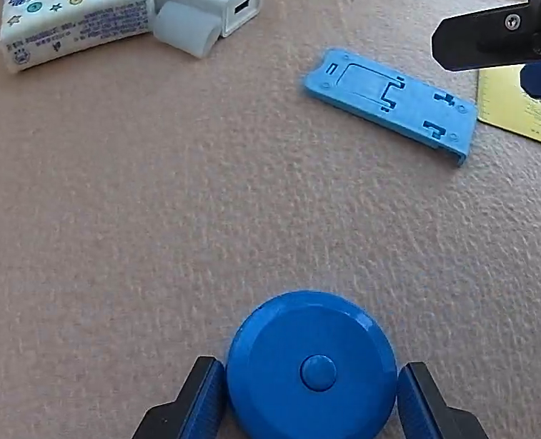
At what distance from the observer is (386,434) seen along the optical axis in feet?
0.392

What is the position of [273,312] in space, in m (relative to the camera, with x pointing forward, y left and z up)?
(0.118, -0.001, -0.025)

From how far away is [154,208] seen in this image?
0.152 m

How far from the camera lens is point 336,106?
7.24 inches

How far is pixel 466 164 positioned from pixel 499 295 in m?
0.061

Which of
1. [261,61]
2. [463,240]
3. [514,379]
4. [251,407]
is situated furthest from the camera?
[261,61]

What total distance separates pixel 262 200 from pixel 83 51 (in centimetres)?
12.4

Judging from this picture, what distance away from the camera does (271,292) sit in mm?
140

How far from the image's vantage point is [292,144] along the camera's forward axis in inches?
6.77

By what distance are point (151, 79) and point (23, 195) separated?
0.074m

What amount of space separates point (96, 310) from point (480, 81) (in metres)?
0.212

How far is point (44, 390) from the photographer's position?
0.117m

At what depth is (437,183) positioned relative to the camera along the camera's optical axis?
0.170m

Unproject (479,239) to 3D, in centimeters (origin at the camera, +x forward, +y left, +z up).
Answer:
(15.9, -8.2, -0.7)

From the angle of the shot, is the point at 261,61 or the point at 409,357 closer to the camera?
the point at 409,357

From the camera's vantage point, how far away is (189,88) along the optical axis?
0.603 ft

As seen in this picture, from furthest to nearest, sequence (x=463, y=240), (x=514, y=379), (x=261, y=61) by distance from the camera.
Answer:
1. (x=261, y=61)
2. (x=463, y=240)
3. (x=514, y=379)

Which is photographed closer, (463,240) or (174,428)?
(174,428)

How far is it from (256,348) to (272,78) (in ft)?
0.410

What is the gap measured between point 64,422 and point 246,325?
0.065m

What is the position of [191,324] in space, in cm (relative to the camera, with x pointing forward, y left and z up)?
(13.3, 2.5, -3.2)

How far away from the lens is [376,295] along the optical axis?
0.143 metres

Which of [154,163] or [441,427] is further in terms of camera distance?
[154,163]
